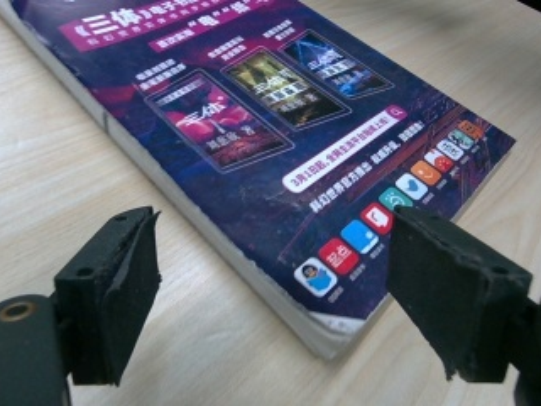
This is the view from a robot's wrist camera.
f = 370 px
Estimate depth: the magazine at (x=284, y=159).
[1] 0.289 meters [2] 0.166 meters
2
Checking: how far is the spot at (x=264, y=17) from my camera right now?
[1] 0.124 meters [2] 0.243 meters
2
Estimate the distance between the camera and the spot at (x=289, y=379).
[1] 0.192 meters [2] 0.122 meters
2
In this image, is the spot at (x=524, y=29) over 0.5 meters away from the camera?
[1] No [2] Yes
1
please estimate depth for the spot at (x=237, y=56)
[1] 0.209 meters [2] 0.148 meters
1
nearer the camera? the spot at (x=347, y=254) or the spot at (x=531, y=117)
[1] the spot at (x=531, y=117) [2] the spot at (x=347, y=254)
2
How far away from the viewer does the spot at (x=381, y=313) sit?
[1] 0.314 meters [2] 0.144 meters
2
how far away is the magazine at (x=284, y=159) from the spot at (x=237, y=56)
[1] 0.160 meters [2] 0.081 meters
2
